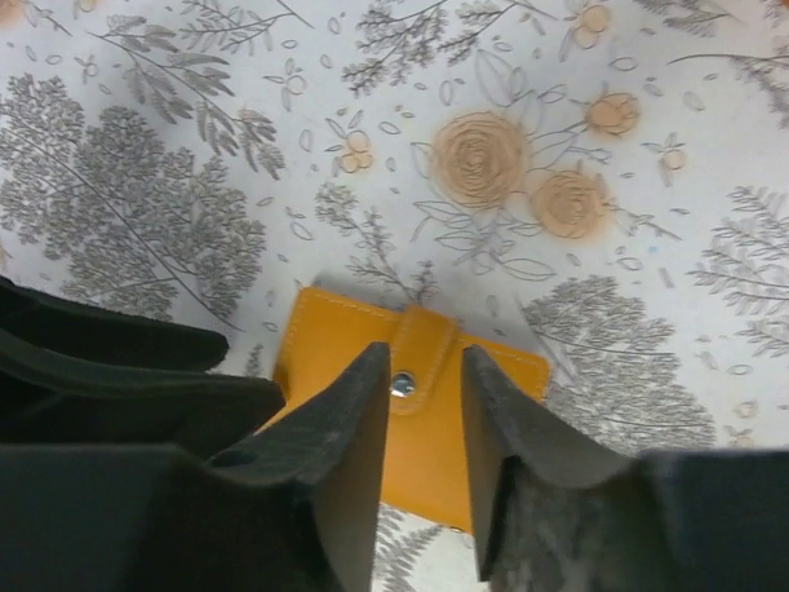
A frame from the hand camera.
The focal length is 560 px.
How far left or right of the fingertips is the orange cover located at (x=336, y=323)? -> Left by 0.035 m
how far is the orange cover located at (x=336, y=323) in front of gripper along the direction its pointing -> 0.048 m
